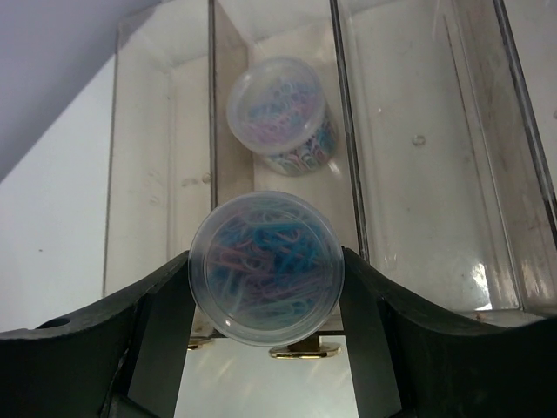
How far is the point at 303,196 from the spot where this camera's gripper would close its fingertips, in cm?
9.7

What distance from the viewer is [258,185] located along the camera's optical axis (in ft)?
0.83

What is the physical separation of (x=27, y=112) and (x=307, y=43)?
0.959ft

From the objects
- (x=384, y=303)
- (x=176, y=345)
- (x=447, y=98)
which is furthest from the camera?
(x=447, y=98)

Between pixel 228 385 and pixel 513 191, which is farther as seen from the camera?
pixel 228 385

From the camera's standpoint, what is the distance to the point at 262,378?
22.4 cm

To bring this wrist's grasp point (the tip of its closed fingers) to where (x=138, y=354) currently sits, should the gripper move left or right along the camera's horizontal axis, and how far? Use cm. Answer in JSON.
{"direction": "left", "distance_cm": 3.0}

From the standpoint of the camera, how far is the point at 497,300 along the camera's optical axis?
0.19 metres

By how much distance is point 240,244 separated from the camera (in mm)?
124

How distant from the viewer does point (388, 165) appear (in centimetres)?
22.5

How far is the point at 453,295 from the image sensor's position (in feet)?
0.65

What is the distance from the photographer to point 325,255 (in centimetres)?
12.4

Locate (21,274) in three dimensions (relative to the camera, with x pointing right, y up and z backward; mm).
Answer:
(-242, -59, -317)

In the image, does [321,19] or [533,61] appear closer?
[533,61]

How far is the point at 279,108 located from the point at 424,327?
164mm

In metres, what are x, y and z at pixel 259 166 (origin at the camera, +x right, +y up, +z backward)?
(-0.015, 0.033, -0.254)

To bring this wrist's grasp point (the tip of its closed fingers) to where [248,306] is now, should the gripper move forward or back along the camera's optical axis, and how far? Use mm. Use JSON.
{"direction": "back", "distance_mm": 28}

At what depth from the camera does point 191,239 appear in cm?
26.2

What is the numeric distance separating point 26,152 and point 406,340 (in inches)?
17.26

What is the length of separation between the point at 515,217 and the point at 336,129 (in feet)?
0.39

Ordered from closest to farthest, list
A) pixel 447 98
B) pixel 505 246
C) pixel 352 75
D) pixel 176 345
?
pixel 176 345
pixel 505 246
pixel 447 98
pixel 352 75

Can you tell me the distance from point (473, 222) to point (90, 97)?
348mm

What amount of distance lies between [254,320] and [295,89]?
0.448 feet

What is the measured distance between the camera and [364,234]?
16.7cm

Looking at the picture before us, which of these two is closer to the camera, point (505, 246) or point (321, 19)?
point (505, 246)

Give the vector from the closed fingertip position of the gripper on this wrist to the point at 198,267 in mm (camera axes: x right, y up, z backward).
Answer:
(-24, -1, 25)

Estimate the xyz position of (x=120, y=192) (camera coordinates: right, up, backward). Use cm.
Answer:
(-10.6, 1.2, -22.7)
